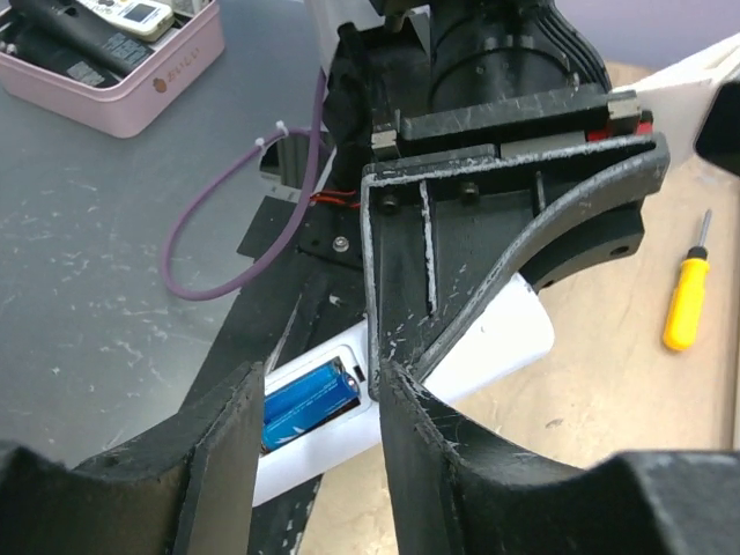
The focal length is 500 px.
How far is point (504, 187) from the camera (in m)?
0.18
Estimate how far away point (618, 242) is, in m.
0.20
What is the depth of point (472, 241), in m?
0.18
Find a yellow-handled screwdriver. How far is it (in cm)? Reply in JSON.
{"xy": [689, 291], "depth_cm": 38.3}
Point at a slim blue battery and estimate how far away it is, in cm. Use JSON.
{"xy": [304, 404], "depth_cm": 19.1}
